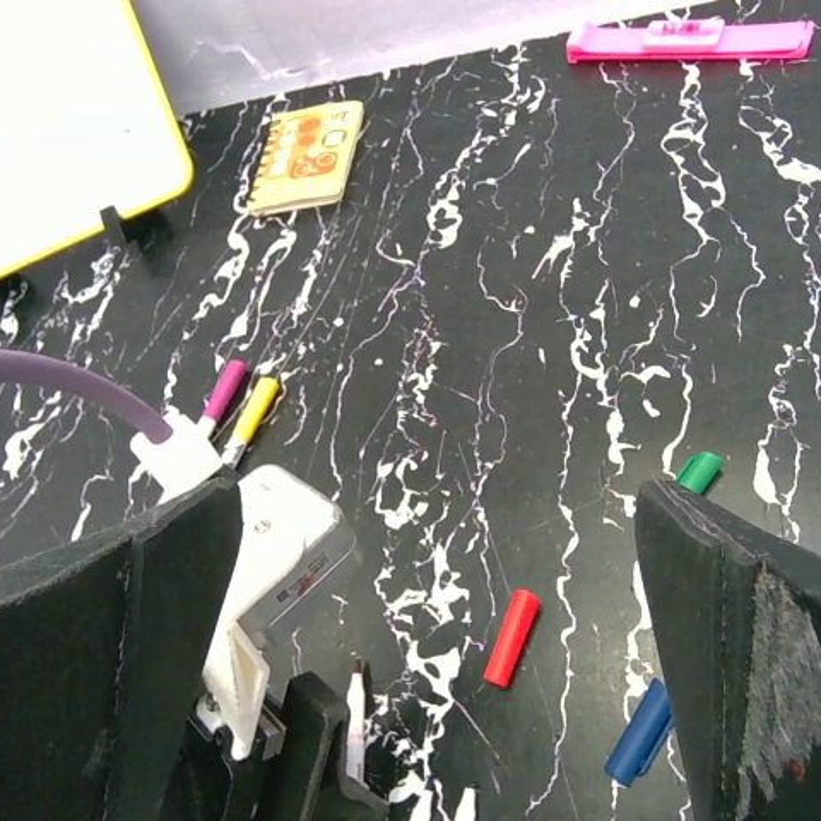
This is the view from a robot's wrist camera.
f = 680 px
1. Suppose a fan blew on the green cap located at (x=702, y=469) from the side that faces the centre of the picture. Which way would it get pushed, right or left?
right
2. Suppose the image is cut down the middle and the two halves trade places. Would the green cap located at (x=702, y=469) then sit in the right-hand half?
no
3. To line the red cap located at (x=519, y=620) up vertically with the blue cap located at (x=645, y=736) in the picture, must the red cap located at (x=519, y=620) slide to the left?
no
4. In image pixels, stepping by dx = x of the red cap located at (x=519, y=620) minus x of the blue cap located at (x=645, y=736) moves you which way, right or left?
left
